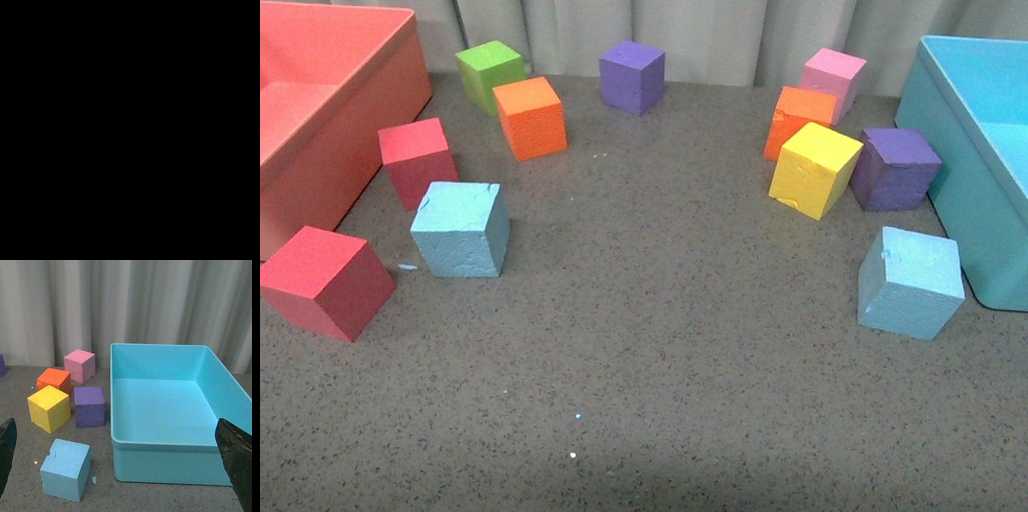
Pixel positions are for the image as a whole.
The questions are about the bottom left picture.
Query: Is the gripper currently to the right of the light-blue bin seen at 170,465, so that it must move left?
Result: no
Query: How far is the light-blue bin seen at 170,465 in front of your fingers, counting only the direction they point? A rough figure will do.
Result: 0.16 meters
